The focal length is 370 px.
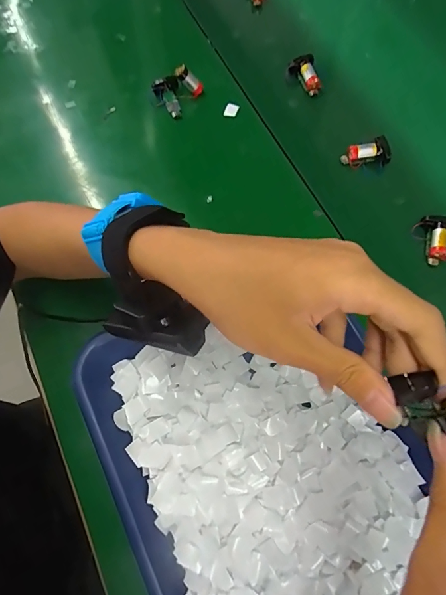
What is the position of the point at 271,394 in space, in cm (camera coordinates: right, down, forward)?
(4.4, 8.8, 34.1)

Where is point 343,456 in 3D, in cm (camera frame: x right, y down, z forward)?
(10.3, 13.6, 32.0)

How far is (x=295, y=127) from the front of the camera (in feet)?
1.561

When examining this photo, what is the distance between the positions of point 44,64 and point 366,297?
0.545 m

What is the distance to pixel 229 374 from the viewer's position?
1.151 ft

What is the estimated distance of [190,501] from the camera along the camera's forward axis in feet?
1.011

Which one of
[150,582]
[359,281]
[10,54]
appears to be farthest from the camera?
[10,54]

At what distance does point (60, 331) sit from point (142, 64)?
37.9 cm

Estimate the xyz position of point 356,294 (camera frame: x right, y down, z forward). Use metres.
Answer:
(0.059, -0.001, 0.165)

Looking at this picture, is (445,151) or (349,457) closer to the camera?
(349,457)

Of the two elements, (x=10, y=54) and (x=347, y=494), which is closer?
(x=347, y=494)

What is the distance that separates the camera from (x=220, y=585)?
0.956 ft

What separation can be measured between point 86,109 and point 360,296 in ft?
1.482

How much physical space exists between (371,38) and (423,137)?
0.544 ft

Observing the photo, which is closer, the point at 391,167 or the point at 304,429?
the point at 304,429

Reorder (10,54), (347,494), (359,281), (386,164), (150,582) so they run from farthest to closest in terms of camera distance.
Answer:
(10,54) → (386,164) → (347,494) → (150,582) → (359,281)

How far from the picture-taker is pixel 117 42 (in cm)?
51.6

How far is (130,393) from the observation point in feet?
1.134

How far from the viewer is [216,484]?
314mm

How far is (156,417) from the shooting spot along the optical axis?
333 millimetres

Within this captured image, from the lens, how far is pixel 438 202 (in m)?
0.421

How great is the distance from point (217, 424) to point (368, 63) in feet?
1.585

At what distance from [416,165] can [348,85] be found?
139mm
